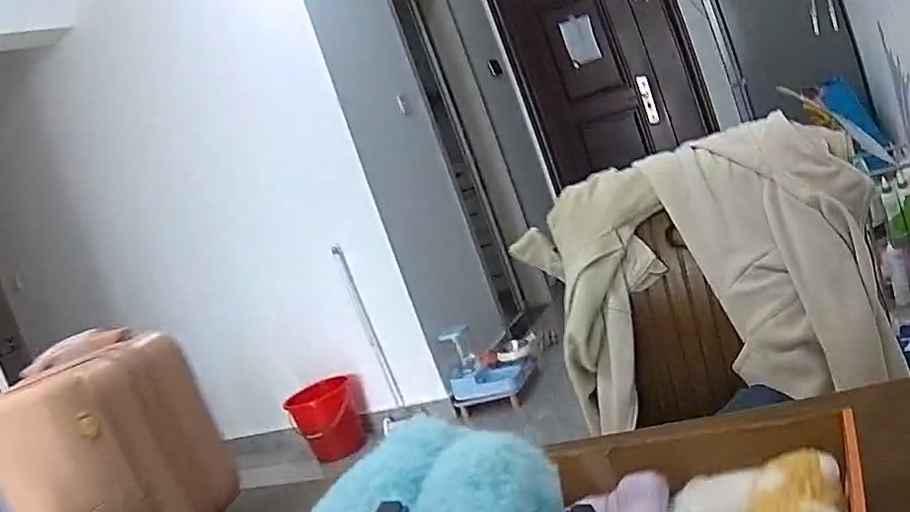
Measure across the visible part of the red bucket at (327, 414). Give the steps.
Real span ≈ 28.1 cm
Opposite edges: (301, 434), (360, 405)
Span in the image = √((360 - 301)² + (434 - 405)²) = 66 px
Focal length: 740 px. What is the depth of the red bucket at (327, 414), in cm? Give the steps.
Distance = focal length · real span / span in the image = 740 · 28.1 / 66 = 315.1 cm
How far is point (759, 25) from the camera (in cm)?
255.3
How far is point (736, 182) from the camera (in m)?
1.034
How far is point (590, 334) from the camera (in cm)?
113.9
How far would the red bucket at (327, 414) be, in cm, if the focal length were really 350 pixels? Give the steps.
Distance = focal length · real span / span in the image = 350 · 28.1 / 66 = 149.0 cm
